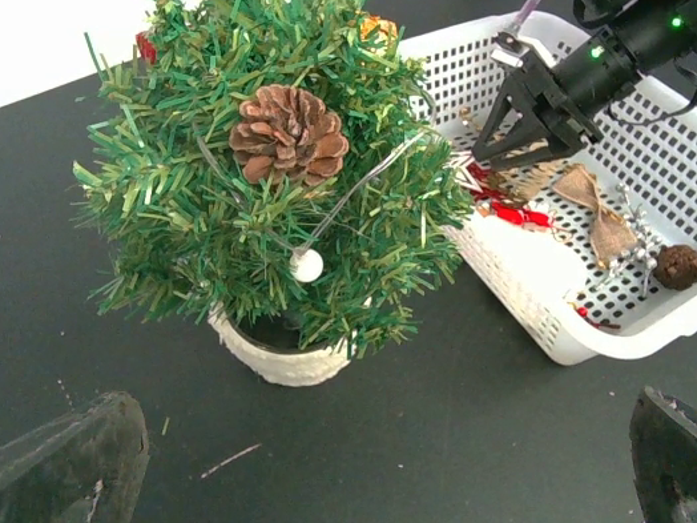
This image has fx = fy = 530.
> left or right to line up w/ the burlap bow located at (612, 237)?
right
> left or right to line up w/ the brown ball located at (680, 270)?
right
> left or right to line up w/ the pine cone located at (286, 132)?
left
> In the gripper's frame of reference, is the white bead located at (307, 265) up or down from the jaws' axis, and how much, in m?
down by 0.039
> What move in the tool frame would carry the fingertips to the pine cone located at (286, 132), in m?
left by 0.039 / up by 0.025 / forward by 0.115
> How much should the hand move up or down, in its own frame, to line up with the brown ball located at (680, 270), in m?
down by 0.134
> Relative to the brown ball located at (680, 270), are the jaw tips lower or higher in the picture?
lower
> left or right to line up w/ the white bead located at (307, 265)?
left
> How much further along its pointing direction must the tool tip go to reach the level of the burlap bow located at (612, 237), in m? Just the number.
0.357
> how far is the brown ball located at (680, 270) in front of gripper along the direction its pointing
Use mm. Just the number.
305
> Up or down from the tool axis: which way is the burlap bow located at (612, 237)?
down
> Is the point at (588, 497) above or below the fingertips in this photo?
below
